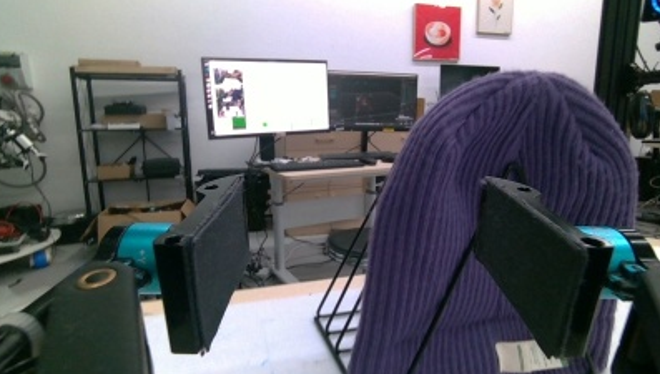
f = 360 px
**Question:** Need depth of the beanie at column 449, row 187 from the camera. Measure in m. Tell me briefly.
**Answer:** About 0.22 meters.

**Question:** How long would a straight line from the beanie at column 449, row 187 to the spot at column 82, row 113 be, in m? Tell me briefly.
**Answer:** Best guess: 3.26 meters.

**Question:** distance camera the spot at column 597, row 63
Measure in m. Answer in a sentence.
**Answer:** The depth is 1.27 meters.

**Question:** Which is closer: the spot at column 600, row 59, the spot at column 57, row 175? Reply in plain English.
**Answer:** The spot at column 600, row 59, by the look of it.

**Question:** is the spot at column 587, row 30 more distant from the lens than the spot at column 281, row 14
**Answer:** Yes

